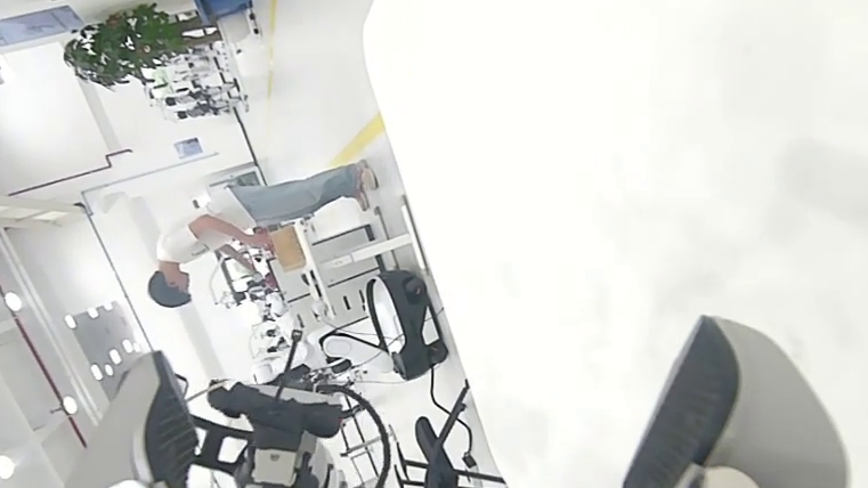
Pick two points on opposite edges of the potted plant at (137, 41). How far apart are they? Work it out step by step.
True size ≈ 113.6 cm
Endpoints: (73, 71), (181, 22)
Size in the image = √((181 − 73)² + (71 − 22)²) = 119 px
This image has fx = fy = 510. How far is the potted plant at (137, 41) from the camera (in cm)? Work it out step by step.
Distance = focal length × true size / size in the image = 510 × 113.6 / 119 = 486.9 cm
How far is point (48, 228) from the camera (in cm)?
585.1
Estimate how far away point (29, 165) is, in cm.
566.8
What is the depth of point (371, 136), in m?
3.044
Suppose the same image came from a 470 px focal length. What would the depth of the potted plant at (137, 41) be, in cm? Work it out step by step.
Distance = focal length × true size / size in the image = 470 × 113.6 / 119 = 448.7 cm
